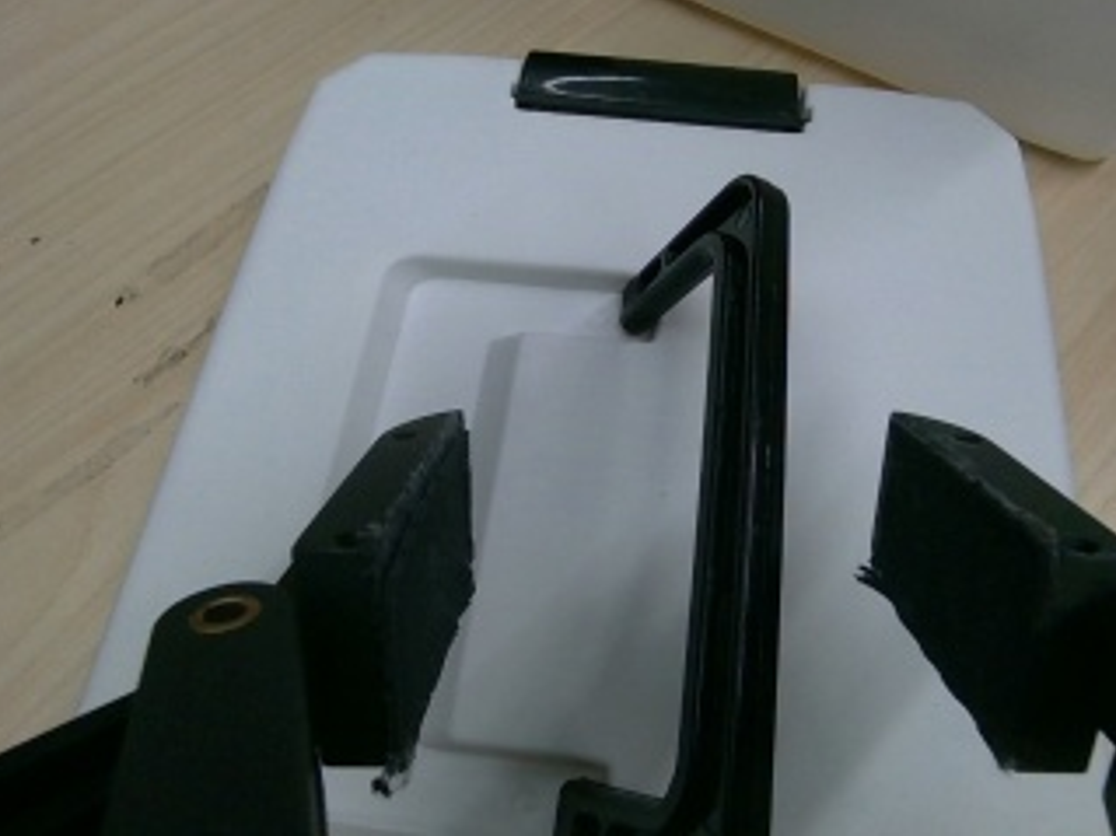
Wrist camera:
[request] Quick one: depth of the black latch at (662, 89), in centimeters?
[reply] Approximately 18.1cm.
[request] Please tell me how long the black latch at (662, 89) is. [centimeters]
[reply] Looks like 6.8cm.
